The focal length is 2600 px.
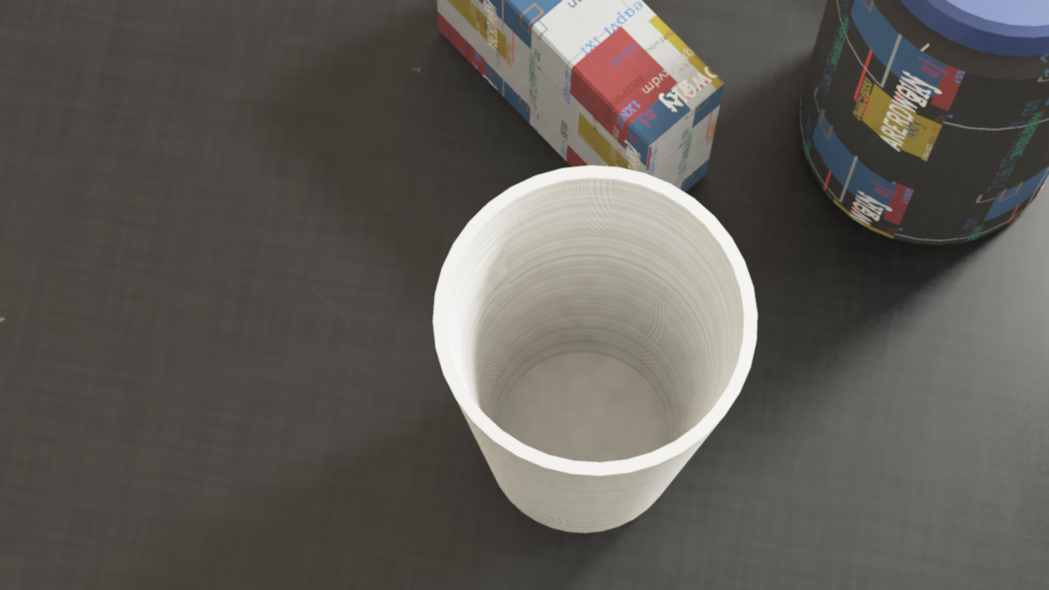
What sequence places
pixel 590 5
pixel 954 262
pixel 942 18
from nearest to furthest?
1. pixel 942 18
2. pixel 590 5
3. pixel 954 262

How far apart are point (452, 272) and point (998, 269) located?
0.193 m

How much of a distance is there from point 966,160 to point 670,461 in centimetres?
12.2

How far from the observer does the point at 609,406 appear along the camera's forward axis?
713 mm

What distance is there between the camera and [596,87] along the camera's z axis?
0.671 meters

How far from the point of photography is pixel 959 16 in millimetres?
594

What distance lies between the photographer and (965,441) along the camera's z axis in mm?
715

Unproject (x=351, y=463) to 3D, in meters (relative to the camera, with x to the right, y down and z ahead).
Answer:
(-0.047, 0.046, 0.712)

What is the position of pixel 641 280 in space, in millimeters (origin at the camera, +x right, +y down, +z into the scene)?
(30, -4, 664)

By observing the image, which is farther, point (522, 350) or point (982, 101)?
point (522, 350)

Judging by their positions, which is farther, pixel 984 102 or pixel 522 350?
pixel 522 350

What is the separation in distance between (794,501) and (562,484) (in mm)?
114

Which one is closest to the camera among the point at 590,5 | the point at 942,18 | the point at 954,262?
the point at 942,18

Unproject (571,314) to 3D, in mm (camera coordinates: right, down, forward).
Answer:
(12, 5, 692)

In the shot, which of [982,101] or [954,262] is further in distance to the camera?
[954,262]

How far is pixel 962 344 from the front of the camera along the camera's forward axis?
0.723m

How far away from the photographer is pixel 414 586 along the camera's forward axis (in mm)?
702

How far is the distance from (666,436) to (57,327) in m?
0.172

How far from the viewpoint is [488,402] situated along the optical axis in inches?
27.18

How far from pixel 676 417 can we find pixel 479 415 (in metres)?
0.111

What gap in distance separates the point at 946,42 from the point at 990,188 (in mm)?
84

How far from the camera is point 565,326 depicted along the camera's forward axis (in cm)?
70.0

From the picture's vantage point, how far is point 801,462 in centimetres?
71.3
